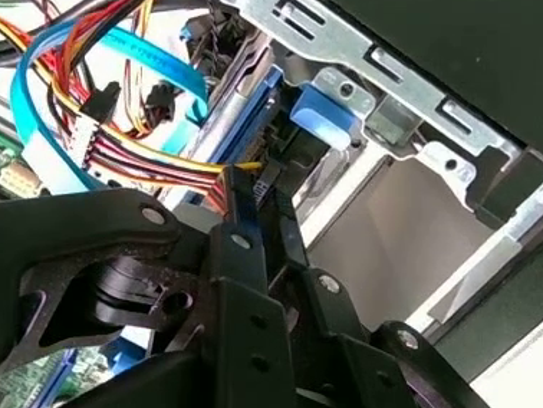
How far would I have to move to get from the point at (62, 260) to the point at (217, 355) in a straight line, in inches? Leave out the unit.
1.1

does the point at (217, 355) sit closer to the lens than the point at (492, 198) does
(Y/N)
Y.

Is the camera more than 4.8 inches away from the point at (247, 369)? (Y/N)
N.

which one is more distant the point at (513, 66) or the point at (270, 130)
point at (270, 130)

